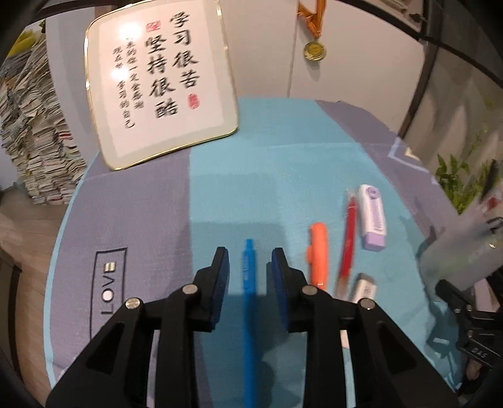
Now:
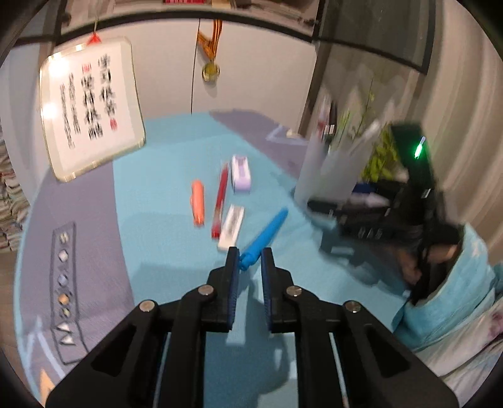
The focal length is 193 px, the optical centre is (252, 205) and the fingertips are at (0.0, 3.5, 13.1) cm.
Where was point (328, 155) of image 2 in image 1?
[487, 247]
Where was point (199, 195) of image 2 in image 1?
[322, 249]
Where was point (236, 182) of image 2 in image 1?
[370, 236]
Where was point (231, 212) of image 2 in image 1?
[362, 286]
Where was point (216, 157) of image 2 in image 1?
[334, 175]
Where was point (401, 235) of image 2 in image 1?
out of view
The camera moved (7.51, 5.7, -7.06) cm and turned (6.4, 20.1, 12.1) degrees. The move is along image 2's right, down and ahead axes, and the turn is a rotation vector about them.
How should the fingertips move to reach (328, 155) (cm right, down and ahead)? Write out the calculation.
Same point in image 1: (487, 247)
Lens distortion: noticeable, but triangulation still works here
Corrected for the turn = (487, 247) rotated by (-6.4, -20.1, -12.1) degrees = (372, 224)
Shift in y = 224 - 155 = 69 px
Pixels from centre = 224 - 205 = 19 px
Depth = (focal length × move down - pixels from centre × move ahead) / shift = (193 × 5.7 - 19 × (-7.06)) / 69 = (1100.1 - (-134.14)) / 69 = 1234.24 / 69 = 17.9 cm
Right of the camera ≈ 7.6 cm
Down from the camera ≈ -5.0 cm
From the fingertips = (right, down, depth) - fingertips = (7.6, -5.0, 17.9) - (0.0, 3.5, 13.1) = (7.6, -8.5, 4.8) cm
Would closing now pinch that exact spot? no
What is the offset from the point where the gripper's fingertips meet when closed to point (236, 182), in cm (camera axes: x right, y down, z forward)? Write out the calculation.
Same point in image 1: (370, 236)
Lens distortion: too large to triangulate
Depth by eye ≈ 24.5 cm
Right of the camera = (x - centre x) × depth / focal length = (236 - 252) × 24.5 / 193 = -2.0 cm
Down from the camera = (y - centre y) × depth / focal length = (182 - 205) × 24.5 / 193 = -2.9 cm
From the fingertips = (right, down, depth) - fingertips = (-2.0, -2.9, 24.5) - (0.0, 3.5, 13.1) = (-2.0, -6.4, 11.4) cm
Would closing now pinch that exact spot? no
